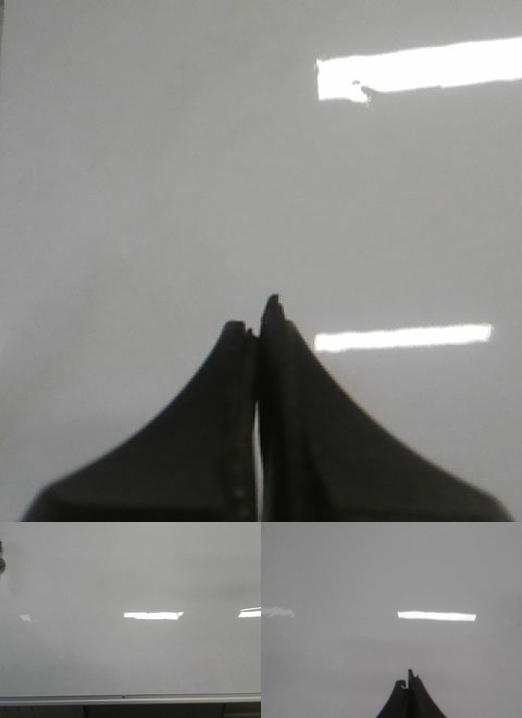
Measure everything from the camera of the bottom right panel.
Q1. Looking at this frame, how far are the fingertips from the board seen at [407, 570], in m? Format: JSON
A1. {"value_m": 0.363}

